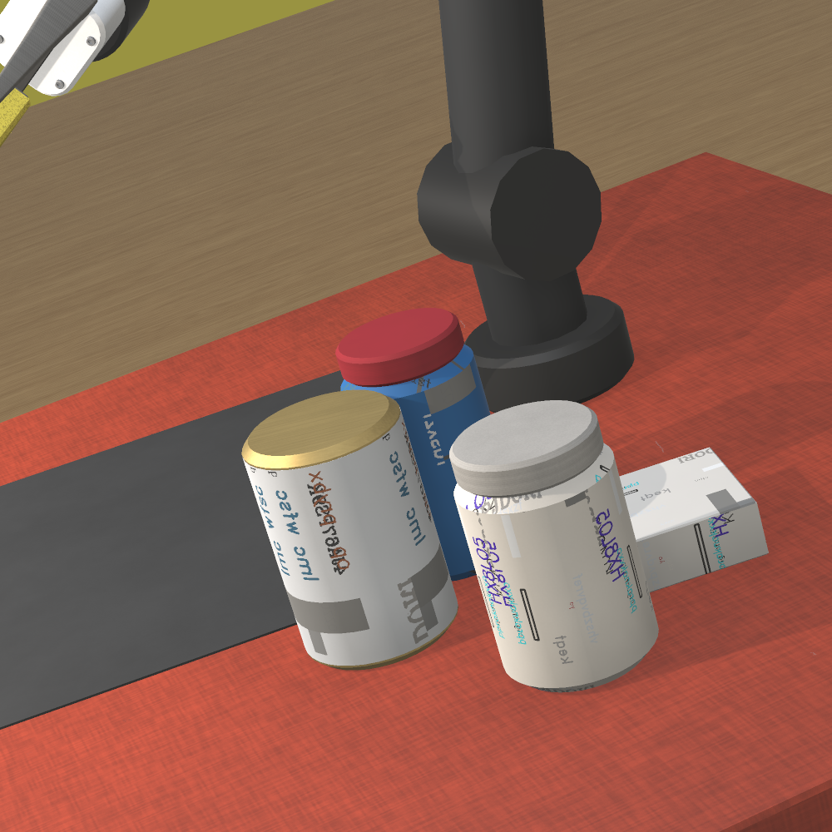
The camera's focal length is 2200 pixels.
line length the jar near <553, 546> to pixel <457, 468> - 2.0 inches
camera range to the jar near <553, 546> - 35.3 inches
true distance the can near <351, 529> to pixel <483, 233> - 10.2 inches
measured depth of the can near <351, 529> - 38.0 inches
nearest pick (pixel <568, 686>, pixel <483, 233>) - Pixel <568, 686>
measured distance pixel <96, 414> to pixel <473, 607> - 18.2 inches
pixel <311, 78> depth from viewpoint - 196.2 inches
distant one of pixel <292, 616>, pixel <457, 468> - Pixel <292, 616>
